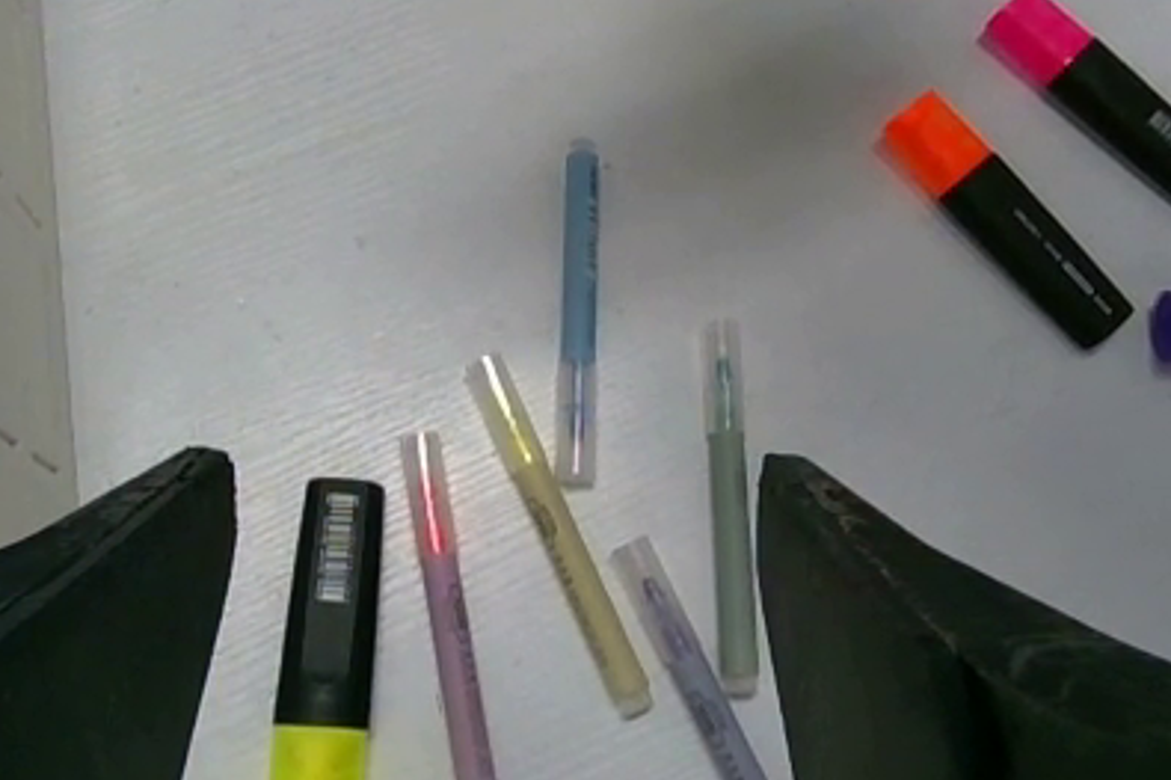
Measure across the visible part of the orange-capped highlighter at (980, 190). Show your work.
Physical size ≈ 10.3 cm
Endpoints: (903, 112), (1114, 328)
Size in the image = √((1114 - 903)² + (328 - 112)²) = 302 px
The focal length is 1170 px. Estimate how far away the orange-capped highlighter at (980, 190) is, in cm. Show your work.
Distance from the camera = focal length · physical size / size in the image = 1170 · 10.3 / 302 = 39.9 cm
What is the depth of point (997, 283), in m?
0.408
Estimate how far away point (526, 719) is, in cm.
34.9
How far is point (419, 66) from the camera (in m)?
0.417
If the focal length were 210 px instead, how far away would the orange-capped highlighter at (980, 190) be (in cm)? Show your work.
Distance from the camera = focal length · physical size / size in the image = 210 · 10.3 / 302 = 7.2 cm
